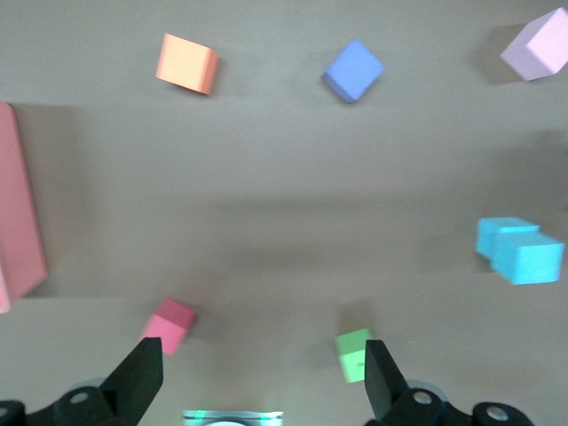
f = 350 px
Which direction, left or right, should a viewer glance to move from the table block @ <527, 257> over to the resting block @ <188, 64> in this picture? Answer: left
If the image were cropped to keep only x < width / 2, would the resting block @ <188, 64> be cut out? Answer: no
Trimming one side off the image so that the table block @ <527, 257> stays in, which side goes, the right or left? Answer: left
